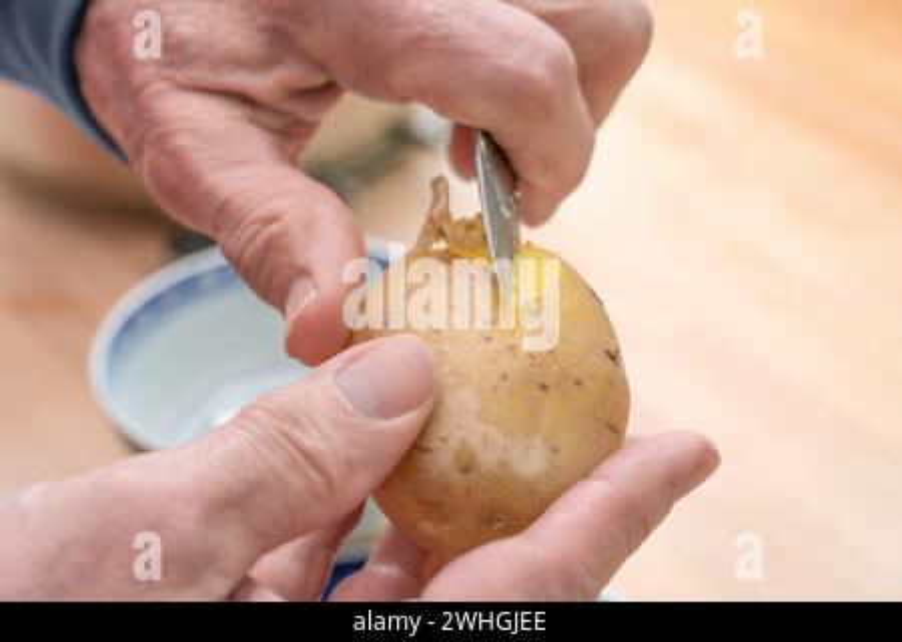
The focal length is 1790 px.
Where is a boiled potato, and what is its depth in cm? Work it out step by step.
Position in the image: (502, 400)
Opposite edges: (486, 540), (526, 247)
Size in pixels = sqrt((526 - 486)^2 + (540 - 247)^2) = 296 px
True size: about 6.4 cm
Depth = focal length * true size / size in pixels = 1790 * 6.4 / 296 = 38.7 cm
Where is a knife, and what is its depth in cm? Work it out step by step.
Position in the image: (498, 209)
Opposite edges: (488, 133), (510, 299)
Size in pixels = sqrt((510 - 488)^2 + (299 - 133)^2) = 167 px
True size: about 3.9 cm
Depth = focal length * true size / size in pixels = 1790 * 3.9 / 167 = 41.8 cm
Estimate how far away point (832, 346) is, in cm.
57.7
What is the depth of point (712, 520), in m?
0.519
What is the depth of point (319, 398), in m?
0.369
